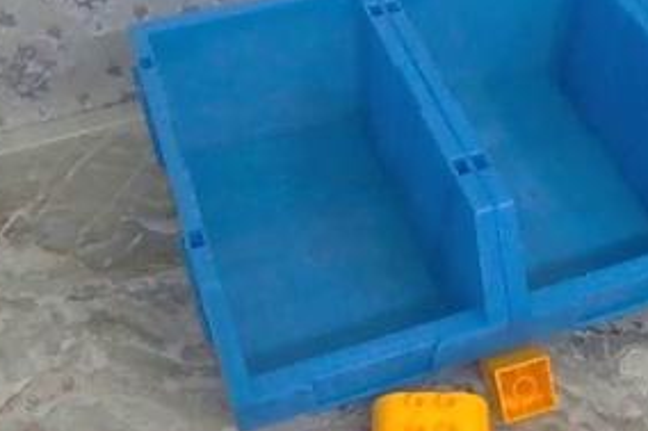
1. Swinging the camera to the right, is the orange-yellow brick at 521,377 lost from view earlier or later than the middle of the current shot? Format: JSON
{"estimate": "later"}
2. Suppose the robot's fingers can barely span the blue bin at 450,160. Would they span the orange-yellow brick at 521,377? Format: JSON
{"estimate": "yes"}
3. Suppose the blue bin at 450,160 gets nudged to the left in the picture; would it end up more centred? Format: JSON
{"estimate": "yes"}
